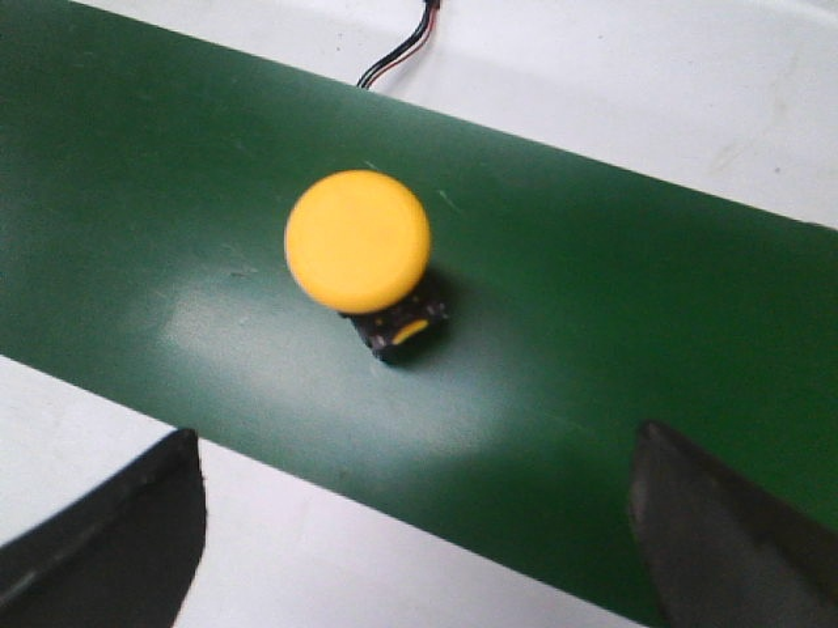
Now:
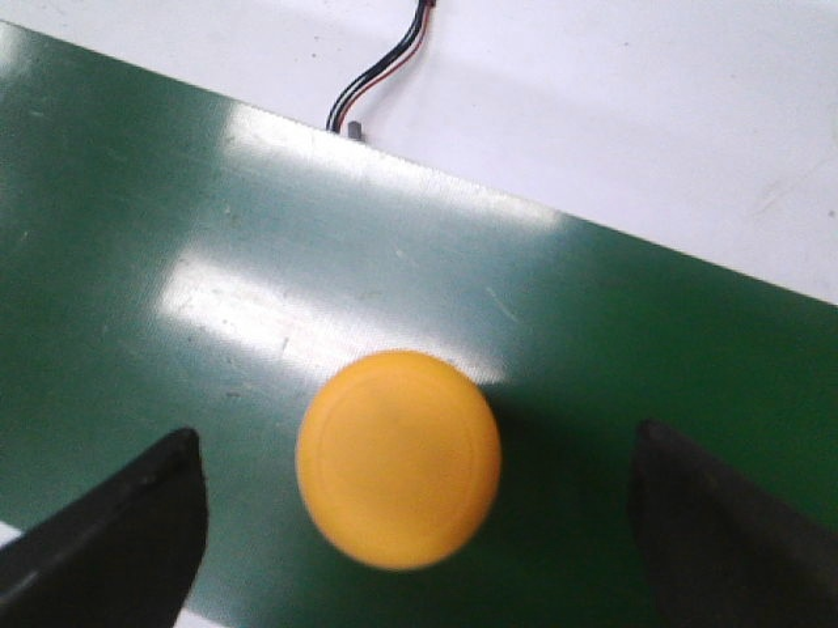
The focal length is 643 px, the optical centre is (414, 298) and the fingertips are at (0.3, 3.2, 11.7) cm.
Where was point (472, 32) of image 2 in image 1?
[470, 29]
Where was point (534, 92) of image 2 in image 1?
[525, 76]
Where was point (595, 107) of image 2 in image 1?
[575, 88]
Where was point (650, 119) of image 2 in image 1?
[621, 96]
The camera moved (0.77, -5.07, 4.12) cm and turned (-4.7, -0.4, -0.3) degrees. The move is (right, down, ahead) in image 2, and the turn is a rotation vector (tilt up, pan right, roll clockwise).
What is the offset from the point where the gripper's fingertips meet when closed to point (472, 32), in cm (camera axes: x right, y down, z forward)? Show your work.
Same point in image 1: (470, 29)
Lens distortion: small
With the camera's turn undone = (470, 29) rotated by (4.7, 0.4, 0.3) degrees = (478, -35)
Parallax in y = -35 - 32 = -67 px
Pixels from centre = -35 - 298 = -333 px
Depth = (focal length * move down - pixels from centre * move ahead) / parallax = (643 * (-5.07) - (-333) * 4.12) / (-67) = (-3260.01 - (-1371.96)) / (-67) = -1888.05 / (-67) = 28.2 cm
Right of the camera = (x - centre x) * depth / focal length = (472 - 414) * 28.2 / 643 = 2.5 cm
Down from the camera = (y - centre y) * depth / focal length = (32 - 298) * 28.2 / 643 = -11.7 cm
Offset = (right, down, depth) - fingertips = (2.5, -11.7, 28.2) - (0.3, 3.2, 11.7) = (2.2, -14.9, 16.5) cm
Would closing now pinch that exact spot? no
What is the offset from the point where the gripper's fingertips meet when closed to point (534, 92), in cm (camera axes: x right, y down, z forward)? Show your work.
Same point in image 1: (525, 76)
Lens distortion: small
With the camera's turn undone = (525, 76) rotated by (4.7, 0.4, 0.3) degrees = (535, 15)
Parallax in y = 15 - 92 = -77 px
Pixels from centre = 15 - 298 = -283 px
Depth = (focal length * move down - pixels from centre * move ahead) / parallax = (643 * (-5.07) - (-283) * 4.12) / (-77) = (-3260.01 - (-1165.96)) / (-77) = -2094.05 / (-77) = 27.2 cm
Right of the camera = (x - centre x) * depth / focal length = (534 - 414) * 27.2 / 643 = 5.1 cm
Down from the camera = (y - centre y) * depth / focal length = (92 - 298) * 27.2 / 643 = -8.7 cm
Offset = (right, down, depth) - fingertips = (5.1, -8.7, 27.2) - (0.3, 3.2, 11.7) = (4.8, -11.9, 15.5) cm
Would closing now pinch that exact spot? no
